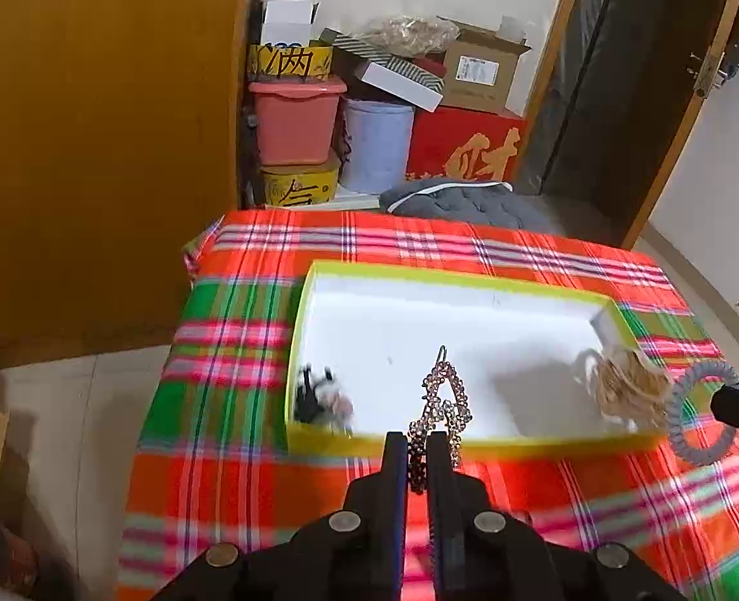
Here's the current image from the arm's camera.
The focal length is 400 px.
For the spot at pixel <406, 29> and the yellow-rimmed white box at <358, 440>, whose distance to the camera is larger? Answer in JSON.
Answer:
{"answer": "spot at pixel <406, 29>"}
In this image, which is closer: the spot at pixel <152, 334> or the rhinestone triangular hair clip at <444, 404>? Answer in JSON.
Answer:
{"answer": "rhinestone triangular hair clip at <444, 404>"}
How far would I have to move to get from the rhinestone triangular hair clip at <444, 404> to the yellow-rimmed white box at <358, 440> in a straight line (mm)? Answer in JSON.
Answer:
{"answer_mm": 81}
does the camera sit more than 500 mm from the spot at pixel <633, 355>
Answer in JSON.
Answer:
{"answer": false}
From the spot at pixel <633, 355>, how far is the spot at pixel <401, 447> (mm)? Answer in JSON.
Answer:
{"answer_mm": 264}
